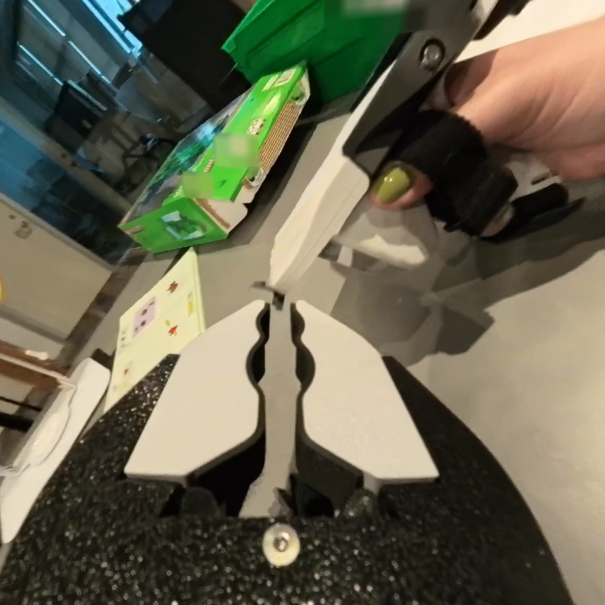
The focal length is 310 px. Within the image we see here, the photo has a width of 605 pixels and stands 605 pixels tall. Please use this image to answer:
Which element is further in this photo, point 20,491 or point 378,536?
point 20,491

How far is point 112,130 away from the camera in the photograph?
12.072 feet

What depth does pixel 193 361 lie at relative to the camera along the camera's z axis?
0.089 m

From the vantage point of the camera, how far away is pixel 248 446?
0.217 feet

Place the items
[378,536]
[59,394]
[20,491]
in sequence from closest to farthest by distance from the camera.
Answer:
1. [378,536]
2. [20,491]
3. [59,394]

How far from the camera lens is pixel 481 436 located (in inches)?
5.73

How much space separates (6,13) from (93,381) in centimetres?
541.7

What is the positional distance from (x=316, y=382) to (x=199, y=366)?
34mm

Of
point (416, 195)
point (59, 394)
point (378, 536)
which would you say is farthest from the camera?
point (59, 394)

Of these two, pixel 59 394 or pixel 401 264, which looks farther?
pixel 59 394

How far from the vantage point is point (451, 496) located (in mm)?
60

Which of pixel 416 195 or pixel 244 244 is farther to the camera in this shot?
pixel 244 244

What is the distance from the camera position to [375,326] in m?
0.213

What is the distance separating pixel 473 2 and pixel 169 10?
4.729ft

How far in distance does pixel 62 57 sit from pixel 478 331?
5.602 m

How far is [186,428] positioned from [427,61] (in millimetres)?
131

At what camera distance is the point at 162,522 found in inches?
1.88

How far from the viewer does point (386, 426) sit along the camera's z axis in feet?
0.241

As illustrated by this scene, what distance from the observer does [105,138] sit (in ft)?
11.973

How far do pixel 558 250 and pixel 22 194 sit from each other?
4372mm

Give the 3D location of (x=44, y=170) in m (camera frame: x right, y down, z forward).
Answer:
(-2.807, -1.398, 3.280)

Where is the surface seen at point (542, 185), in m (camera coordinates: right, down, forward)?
(0.114, -0.055, 0.167)

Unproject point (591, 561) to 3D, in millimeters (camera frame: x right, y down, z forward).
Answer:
(97, 89, 108)
